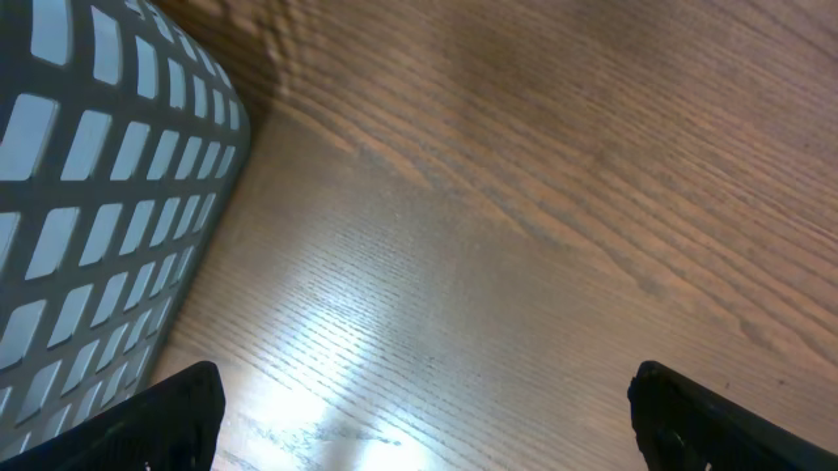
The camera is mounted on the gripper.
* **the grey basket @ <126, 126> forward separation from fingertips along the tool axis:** 8.4 cm
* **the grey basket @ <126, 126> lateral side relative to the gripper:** left
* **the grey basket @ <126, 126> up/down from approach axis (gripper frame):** up: 4.1 cm
